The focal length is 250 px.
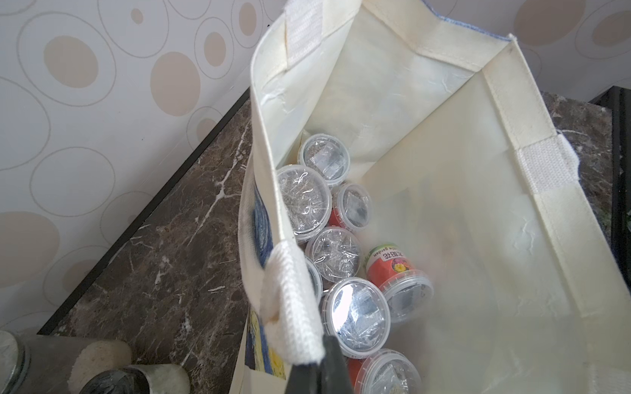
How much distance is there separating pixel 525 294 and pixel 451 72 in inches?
7.22

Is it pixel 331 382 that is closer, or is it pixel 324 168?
pixel 331 382

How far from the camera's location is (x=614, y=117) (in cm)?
49.6

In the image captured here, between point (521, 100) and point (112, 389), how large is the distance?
17.25 inches

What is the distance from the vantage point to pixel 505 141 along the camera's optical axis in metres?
0.209

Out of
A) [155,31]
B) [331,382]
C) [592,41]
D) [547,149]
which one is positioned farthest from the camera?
[592,41]

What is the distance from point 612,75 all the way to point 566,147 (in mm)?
583

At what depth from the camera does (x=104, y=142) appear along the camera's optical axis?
15.92 inches

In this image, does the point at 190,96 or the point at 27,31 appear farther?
the point at 190,96

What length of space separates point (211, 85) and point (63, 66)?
24.7 cm

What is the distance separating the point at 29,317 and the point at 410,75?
2.004 ft

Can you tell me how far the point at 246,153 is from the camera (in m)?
0.515

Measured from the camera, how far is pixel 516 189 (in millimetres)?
203

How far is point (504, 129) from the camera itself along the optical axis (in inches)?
8.23

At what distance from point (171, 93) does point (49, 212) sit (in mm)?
255

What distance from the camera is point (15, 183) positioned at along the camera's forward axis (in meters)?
0.329

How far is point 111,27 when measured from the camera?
1.192 feet

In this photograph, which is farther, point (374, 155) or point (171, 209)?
point (171, 209)

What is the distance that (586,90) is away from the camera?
1.831 ft

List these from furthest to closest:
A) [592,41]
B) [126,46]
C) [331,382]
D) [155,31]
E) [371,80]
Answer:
[592,41] > [155,31] > [126,46] > [371,80] > [331,382]

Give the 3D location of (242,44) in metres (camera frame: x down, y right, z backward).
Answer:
(-0.319, -0.164, -0.582)

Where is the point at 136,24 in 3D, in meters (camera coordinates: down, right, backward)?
(-0.241, -0.266, -0.389)

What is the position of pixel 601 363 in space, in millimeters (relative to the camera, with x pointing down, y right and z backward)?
(99, 182, -157)
